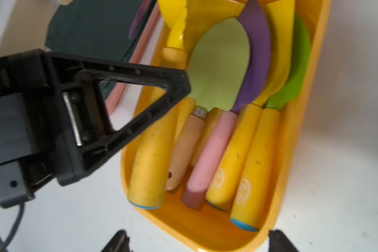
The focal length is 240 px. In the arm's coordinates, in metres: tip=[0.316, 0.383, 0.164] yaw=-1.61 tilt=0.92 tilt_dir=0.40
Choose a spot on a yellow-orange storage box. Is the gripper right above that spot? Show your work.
Yellow-orange storage box: pixel (222, 249)
Where the gripper would land: (265, 221)
Gap right in the image ~ -0.027 m
Gap up in the image ~ -0.018 m
Image right, in the arm's axes = (cos(yaw), sin(yaw)) = (cos(-1.61), sin(-1.61)) = (-0.039, -0.999)
Image up, in the arm's axes = (-sin(yaw), cos(yaw)) = (0.999, -0.039)
Move = gap right * image right + gap up * image up = -0.027 * (-0.039, -0.999) + (-0.018) * (0.999, -0.039) = (-0.017, 0.028) m
New position = tip + move = (0.316, 0.383) + (-0.017, 0.028) = (0.299, 0.411) m
Length of the move = sqrt((-0.017)**2 + 0.028**2) = 0.033 m
Lined up (within 0.02 m)? 0.033 >= 0.02, so no
